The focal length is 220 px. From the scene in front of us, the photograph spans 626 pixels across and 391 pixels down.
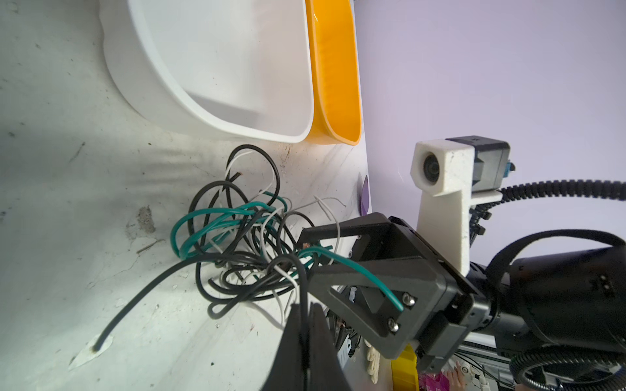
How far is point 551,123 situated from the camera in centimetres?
50.2

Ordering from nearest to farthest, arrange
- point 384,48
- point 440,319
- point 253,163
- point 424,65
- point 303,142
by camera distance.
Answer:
point 440,319 → point 253,163 → point 303,142 → point 424,65 → point 384,48

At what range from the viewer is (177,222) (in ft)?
0.53

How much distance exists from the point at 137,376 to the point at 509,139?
765 mm

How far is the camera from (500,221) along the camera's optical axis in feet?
1.87

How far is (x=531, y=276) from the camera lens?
6.17 inches

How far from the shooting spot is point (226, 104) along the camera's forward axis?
0.21 m

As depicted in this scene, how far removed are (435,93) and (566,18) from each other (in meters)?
0.26

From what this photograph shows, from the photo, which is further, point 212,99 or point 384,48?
point 384,48

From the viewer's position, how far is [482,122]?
0.56 metres

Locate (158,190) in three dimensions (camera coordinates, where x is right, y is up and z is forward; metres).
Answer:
(-0.107, 0.002, 0.157)

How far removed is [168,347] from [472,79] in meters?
0.76

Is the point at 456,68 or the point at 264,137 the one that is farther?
the point at 456,68

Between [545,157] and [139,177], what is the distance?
0.77 metres

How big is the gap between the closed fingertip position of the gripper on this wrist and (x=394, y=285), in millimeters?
67

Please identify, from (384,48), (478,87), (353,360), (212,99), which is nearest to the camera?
(212,99)

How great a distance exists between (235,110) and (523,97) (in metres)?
0.67

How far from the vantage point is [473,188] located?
136 millimetres

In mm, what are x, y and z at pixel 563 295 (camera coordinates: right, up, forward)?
(163, -61, 140)

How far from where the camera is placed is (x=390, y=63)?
2.163 ft

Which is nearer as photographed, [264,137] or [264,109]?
[264,137]

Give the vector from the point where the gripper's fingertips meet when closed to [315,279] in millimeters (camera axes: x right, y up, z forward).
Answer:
(6, 0, 45)

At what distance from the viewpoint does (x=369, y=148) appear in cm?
71.7

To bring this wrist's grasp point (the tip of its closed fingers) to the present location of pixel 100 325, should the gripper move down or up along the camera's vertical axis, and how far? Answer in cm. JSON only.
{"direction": "down", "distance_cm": 2.1}

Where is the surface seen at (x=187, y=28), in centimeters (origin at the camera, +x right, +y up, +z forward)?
(-9.9, 12.6, 18.1)

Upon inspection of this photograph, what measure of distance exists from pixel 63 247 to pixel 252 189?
0.14 metres

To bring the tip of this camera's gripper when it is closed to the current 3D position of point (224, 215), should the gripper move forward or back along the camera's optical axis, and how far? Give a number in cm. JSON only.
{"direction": "forward", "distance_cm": 6.2}
